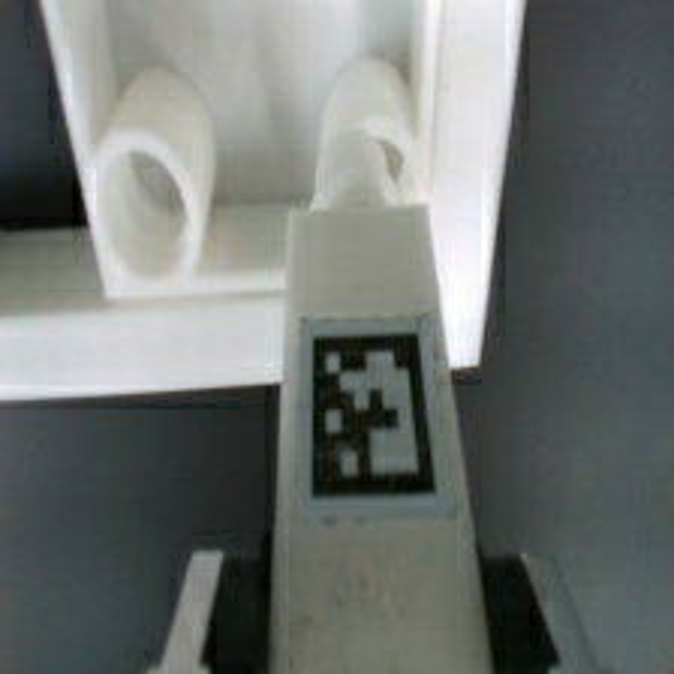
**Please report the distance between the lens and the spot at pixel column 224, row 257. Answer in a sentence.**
The spot at pixel column 224, row 257 is at a depth of 6.2in.

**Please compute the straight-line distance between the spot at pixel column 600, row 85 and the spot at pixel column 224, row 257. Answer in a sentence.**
The vector from the spot at pixel column 600, row 85 to the spot at pixel column 224, row 257 has a length of 5.2in.

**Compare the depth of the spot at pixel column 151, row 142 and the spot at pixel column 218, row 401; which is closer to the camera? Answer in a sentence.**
From the camera's viewpoint, the closer of the spot at pixel column 151, row 142 and the spot at pixel column 218, row 401 is the spot at pixel column 151, row 142.

